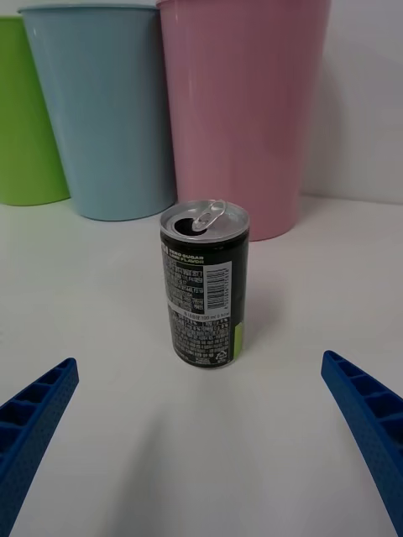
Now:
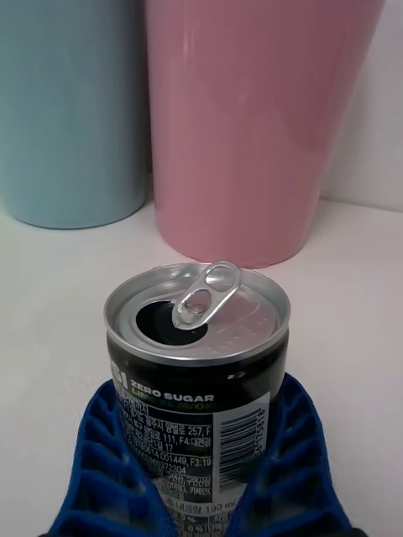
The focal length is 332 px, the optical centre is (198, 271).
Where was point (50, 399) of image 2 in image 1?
[103, 307]
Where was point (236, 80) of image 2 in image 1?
[220, 109]
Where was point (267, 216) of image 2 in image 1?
[253, 200]
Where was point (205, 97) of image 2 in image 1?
[202, 121]
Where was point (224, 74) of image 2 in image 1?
[212, 106]
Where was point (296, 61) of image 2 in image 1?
[257, 95]
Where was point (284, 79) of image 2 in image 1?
[250, 106]
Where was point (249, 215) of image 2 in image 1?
[240, 200]
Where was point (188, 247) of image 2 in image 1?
hidden
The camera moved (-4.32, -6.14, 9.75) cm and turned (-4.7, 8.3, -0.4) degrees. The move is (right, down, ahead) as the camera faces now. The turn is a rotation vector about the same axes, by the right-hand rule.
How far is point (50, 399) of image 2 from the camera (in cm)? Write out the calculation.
Same point in image 1: (103, 307)
Lens distortion: small
Without the rotation = (103, 307) rotated by (4.7, -8.3, 0.4) degrees = (49, 280)
Shift in y = 280 − 399 = -119 px
Pixels from centre = 280 − 271 = 9 px
Depth = (focal length × move down − pixels from centre × move ahead) ÷ shift = (332 × (-6.14) − 9 × 9.75) ÷ (-119) = (-2038.48 − 87.75) ÷ (-119) = -2126.23 ÷ (-119) = 17.9 cm
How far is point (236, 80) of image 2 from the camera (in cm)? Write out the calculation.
Same point in image 1: (220, 109)
Lens distortion: small
Without the rotation = (220, 109) rotated by (4.7, -8.3, 0.4) degrees = (173, 74)
Shift in x = 173 − 236 = -63 px
Pixels from centre = 173 − 198 = -25 px
Depth = (focal length × move right − pixels from centre × move ahead) ÷ shift = (332 × (-4.32) − (-25) × 9.75) ÷ (-63) = (-1434.24 − (-243.75)) ÷ (-63) = -1190.49 ÷ (-63) = 18.9 cm
